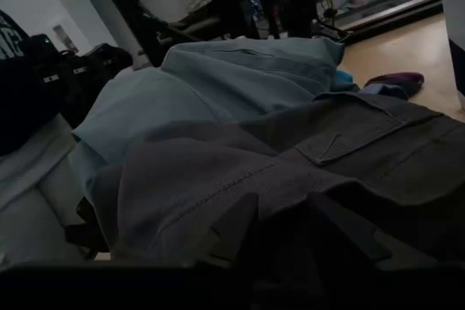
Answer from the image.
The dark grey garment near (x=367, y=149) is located 63mm from the end effector's fingertips.
